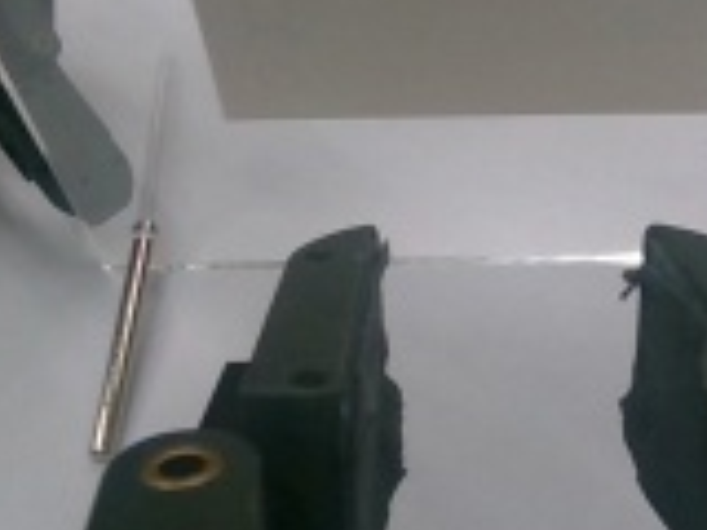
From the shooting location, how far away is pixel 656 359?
96mm

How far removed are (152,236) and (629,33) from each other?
0.139 m

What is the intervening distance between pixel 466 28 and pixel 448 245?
7.7 centimetres

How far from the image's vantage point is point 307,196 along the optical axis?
0.834 feet

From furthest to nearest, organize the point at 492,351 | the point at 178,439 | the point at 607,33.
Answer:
1. the point at 492,351
2. the point at 607,33
3. the point at 178,439

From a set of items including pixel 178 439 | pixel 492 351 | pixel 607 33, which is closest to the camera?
pixel 178 439

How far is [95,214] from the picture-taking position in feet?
0.862

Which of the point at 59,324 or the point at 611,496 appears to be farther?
the point at 59,324

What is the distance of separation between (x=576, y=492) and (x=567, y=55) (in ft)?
0.327

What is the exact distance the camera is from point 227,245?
0.272 meters

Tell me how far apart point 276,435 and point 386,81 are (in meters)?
0.156

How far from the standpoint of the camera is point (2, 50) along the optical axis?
21.6 cm

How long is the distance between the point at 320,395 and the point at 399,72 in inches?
6.06

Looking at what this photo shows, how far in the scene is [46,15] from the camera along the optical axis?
20.8 cm

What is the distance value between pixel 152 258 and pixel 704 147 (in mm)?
153

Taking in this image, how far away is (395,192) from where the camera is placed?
25.2cm

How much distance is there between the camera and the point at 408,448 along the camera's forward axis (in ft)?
0.759

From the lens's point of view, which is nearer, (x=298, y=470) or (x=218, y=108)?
(x=298, y=470)

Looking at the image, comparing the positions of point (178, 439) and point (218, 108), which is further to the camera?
point (218, 108)

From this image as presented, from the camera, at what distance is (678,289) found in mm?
91

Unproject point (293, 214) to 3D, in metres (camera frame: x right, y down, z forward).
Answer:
(-0.015, -0.014, 0.260)

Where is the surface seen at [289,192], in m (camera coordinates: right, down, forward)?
(-0.016, -0.019, 0.253)

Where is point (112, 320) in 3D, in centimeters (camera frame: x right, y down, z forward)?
(-6.5, 1.5, 27.0)
